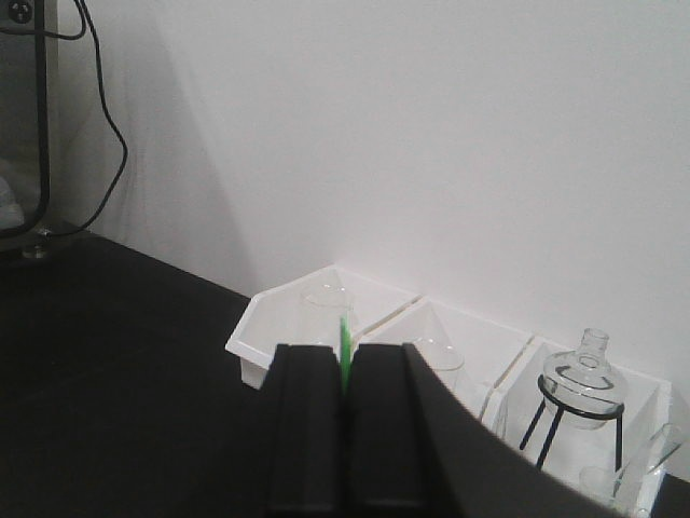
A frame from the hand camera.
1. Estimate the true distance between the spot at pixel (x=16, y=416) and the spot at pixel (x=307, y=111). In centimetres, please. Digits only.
55.0
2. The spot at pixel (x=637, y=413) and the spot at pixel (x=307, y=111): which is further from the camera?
spot at pixel (x=307, y=111)
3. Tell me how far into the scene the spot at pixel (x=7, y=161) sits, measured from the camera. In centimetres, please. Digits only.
90.8
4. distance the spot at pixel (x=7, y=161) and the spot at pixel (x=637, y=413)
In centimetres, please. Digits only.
100.8
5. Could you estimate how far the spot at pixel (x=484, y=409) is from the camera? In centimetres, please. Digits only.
54.1
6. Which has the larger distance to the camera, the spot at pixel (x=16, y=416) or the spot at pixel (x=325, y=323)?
spot at pixel (x=325, y=323)
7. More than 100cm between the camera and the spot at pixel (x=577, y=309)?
No
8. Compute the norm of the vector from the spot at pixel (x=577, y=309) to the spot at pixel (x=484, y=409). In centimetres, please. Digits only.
21.2
